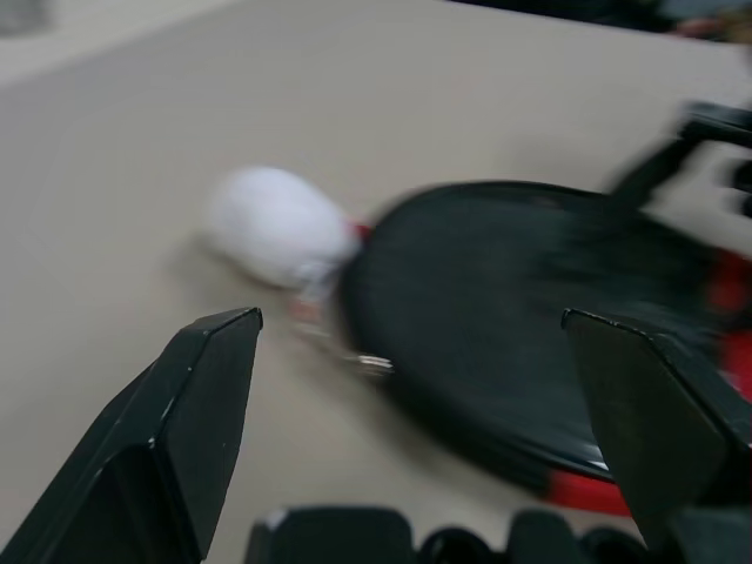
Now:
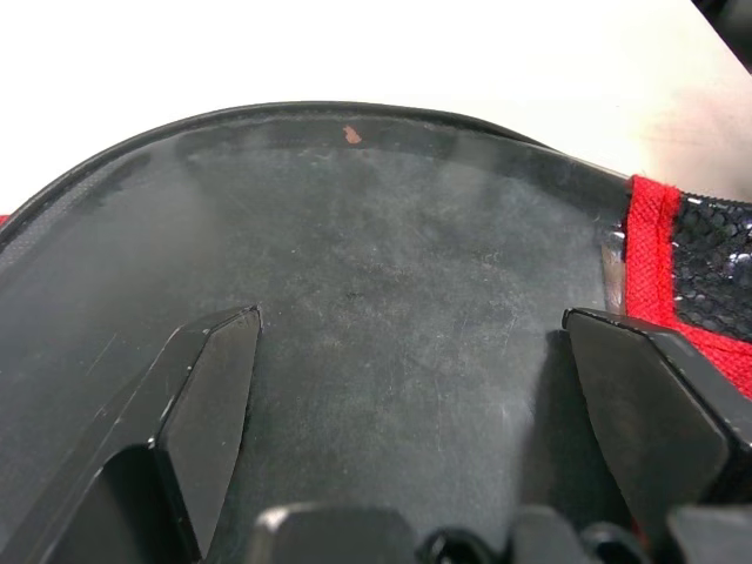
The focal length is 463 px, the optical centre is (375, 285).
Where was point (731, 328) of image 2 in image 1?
out of view
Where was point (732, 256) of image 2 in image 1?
out of view
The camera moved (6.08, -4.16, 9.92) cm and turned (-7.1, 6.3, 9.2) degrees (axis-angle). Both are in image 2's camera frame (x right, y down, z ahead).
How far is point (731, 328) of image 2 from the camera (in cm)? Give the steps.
Same point in image 1: out of view, so can't triangulate
Depth ≈ 10.4 cm
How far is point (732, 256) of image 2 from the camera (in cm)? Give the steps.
Same point in image 1: out of view, so can't triangulate
Depth ≈ 11.5 cm
